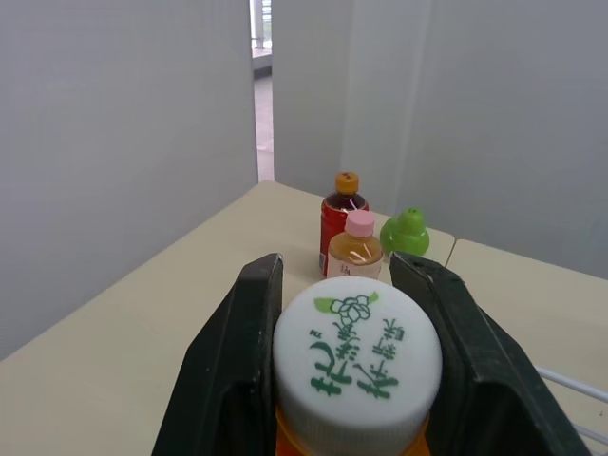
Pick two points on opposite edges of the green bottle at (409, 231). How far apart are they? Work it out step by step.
Actual size ≈ 6.3 cm
Endpoints: (381, 231), (427, 231)
Size in pixels = 427 − 381 = 46 px
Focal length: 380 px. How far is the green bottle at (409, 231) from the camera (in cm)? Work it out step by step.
Depth = focal length × actual size / size in pixels = 380 × 6.3 / 46 = 52.0 cm
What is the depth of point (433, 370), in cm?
6.4
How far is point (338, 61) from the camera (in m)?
0.738
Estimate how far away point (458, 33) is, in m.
0.832
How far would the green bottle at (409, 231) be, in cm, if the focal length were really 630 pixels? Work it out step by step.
Depth = focal length × actual size / size in pixels = 630 × 6.3 / 46 = 86.3 cm
